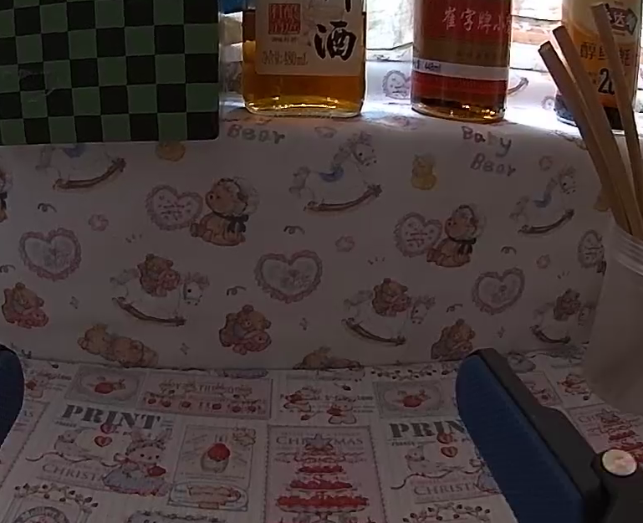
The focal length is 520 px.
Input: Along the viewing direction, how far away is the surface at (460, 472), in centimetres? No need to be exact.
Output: Somewhere near 23 centimetres.
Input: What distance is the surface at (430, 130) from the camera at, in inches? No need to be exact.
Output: Approximately 10 inches.
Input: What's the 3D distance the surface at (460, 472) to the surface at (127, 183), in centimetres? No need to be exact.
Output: roughly 22 centimetres
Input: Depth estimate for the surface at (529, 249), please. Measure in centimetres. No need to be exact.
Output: Depth: 30 centimetres.
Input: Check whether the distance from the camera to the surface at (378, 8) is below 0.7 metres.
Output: Yes.
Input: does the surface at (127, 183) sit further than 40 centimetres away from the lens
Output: No.
